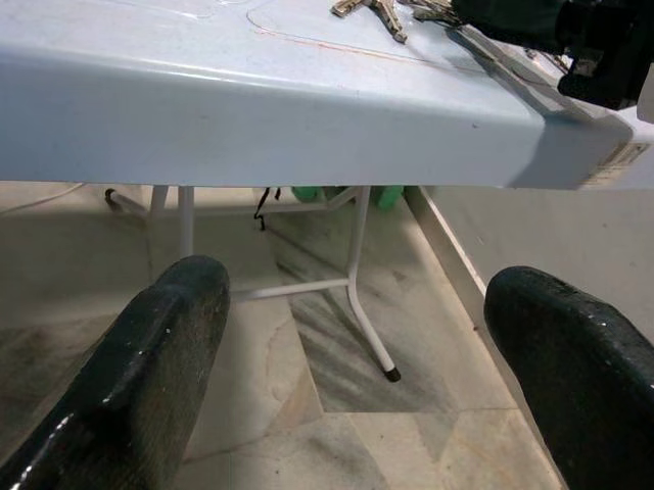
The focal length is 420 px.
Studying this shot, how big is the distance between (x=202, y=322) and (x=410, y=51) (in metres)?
0.167

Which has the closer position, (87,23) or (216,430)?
(87,23)

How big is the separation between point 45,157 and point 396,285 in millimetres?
1010

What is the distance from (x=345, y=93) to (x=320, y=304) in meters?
0.851

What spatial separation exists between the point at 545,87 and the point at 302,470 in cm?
76.5

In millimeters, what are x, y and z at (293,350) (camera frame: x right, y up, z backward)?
(-70, -232, -891)

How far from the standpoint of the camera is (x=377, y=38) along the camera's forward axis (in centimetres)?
19.0

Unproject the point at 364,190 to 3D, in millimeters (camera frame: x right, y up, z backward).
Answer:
(73, 103, -798)

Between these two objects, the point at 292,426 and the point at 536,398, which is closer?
the point at 536,398

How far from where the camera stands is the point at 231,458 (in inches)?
29.56

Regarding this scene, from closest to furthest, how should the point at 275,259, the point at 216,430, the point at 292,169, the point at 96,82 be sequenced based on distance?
the point at 96,82 < the point at 292,169 < the point at 216,430 < the point at 275,259

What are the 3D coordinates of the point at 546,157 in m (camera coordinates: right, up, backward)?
(0.116, 0.045, -0.215)

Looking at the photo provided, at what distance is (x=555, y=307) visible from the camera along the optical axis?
7.6 centimetres

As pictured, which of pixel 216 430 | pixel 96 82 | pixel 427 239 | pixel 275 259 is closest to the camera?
pixel 96 82

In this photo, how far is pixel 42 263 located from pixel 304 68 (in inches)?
36.16

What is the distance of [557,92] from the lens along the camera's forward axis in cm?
22.7

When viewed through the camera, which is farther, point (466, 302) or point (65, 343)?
point (466, 302)

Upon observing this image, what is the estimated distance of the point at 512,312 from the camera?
3.53 inches

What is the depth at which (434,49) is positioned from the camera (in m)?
0.205

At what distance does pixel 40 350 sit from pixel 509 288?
938 mm

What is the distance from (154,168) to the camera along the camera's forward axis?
0.466 feet

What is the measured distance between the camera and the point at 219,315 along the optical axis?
0.092 m

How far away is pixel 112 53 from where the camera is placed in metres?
0.115
